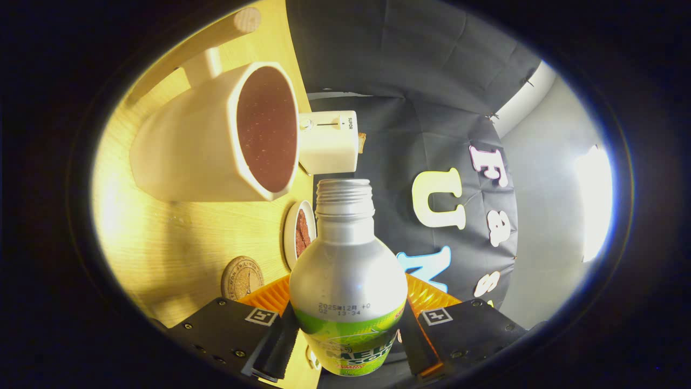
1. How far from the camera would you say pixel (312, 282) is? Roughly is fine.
3 in.
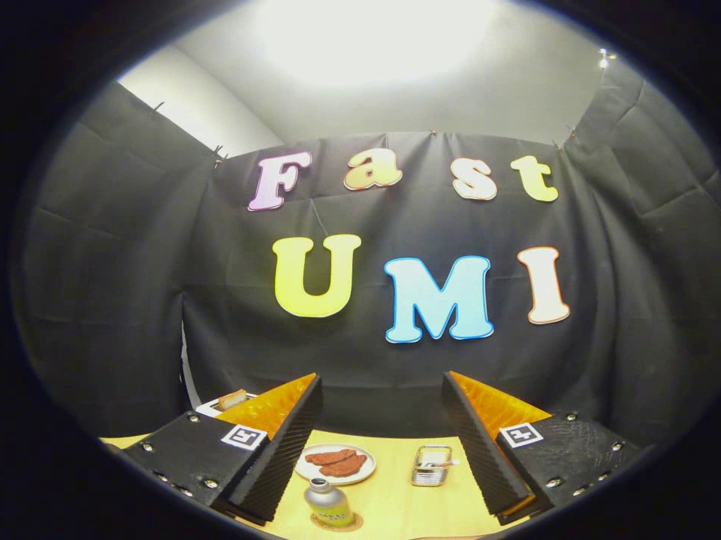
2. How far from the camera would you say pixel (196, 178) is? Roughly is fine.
38 in.
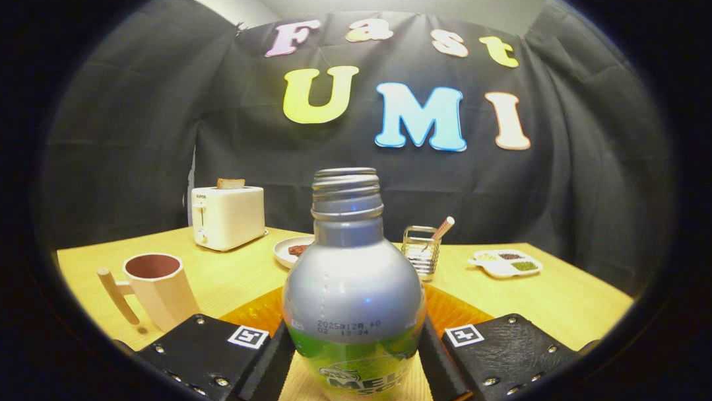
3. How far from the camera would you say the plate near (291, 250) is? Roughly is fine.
18 in.
